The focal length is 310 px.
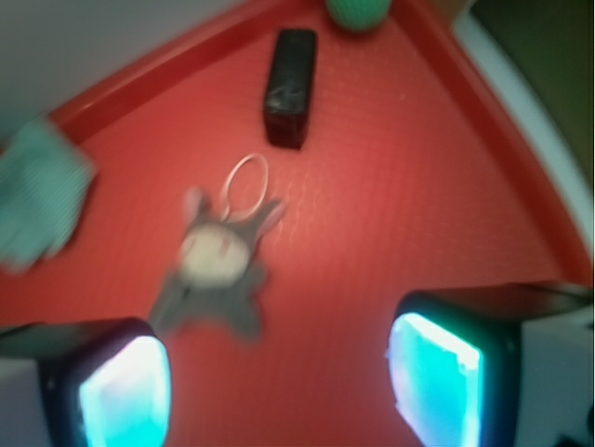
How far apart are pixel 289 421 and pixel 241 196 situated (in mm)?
135

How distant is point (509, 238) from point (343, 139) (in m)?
0.121

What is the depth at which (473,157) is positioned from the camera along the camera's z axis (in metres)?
0.188

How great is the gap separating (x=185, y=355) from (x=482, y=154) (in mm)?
220

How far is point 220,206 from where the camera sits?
184mm

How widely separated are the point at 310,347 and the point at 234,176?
11.1 centimetres

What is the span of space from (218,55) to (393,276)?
17.6 cm

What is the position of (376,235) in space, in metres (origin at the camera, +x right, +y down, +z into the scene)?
(0.056, 0.004, 0.183)

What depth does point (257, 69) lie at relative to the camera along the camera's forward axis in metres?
0.194

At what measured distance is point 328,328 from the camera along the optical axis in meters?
0.178

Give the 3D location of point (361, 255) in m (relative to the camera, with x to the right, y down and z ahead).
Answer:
(0.047, 0.016, 0.182)

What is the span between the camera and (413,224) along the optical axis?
18.4 centimetres

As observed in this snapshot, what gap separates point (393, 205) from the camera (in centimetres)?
18.5

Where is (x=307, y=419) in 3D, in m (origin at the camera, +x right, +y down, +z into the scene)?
(0.014, 0.111, 0.173)

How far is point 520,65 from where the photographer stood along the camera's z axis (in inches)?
7.57

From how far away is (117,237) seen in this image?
0.182 meters

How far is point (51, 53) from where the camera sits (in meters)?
0.148

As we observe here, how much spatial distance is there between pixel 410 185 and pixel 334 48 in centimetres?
10.2
